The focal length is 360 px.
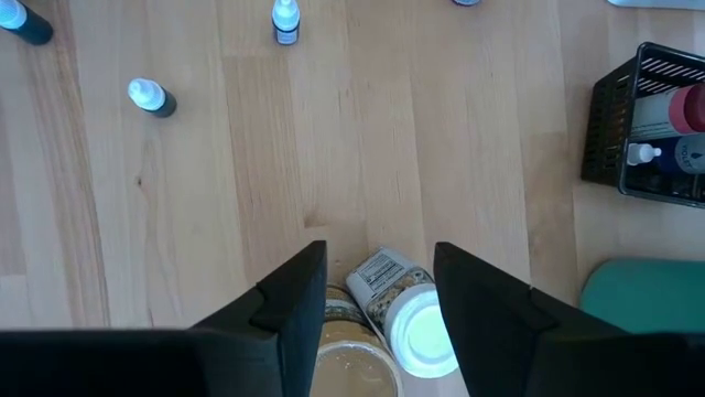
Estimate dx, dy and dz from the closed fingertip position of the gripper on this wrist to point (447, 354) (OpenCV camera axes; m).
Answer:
(0.038, 0.061, 0.070)

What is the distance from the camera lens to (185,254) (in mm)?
257

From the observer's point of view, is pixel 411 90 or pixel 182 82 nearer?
pixel 182 82

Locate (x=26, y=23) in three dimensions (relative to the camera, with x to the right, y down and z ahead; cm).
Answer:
(-19.7, -10.5, 21.7)

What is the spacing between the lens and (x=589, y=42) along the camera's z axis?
0.313 metres

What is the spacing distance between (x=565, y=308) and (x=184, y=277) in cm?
25.2

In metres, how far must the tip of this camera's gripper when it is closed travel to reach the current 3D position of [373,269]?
0.139

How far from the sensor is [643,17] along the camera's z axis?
1.056 feet

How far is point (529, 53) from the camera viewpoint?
30.2 cm

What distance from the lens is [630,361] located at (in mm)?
41

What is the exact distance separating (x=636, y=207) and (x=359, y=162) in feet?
0.859

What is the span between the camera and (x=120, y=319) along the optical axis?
25.1cm

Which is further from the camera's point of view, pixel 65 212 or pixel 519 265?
pixel 519 265

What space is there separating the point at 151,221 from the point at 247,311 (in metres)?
0.225

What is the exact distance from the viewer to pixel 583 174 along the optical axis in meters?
0.309

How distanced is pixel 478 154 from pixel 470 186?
2.7 cm

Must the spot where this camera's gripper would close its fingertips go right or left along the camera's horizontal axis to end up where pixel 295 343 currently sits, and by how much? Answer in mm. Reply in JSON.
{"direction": "left", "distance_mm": 21}

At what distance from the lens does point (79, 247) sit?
0.803 ft

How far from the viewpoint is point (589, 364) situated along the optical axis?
0.047 meters

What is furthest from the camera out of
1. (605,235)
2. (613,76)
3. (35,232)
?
(605,235)

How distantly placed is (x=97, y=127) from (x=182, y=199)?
74 millimetres

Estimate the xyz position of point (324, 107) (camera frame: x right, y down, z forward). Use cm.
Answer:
(-2.0, -6.8, 27.2)

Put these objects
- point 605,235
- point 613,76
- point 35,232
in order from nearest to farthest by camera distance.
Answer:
1. point 35,232
2. point 613,76
3. point 605,235

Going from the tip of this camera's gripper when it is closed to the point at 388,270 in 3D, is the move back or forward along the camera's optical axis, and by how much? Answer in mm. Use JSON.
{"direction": "forward", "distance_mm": 119}

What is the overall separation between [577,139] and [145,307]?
374mm

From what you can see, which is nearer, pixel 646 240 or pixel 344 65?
pixel 344 65

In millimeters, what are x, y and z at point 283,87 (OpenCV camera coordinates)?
(-50, -81, 266)
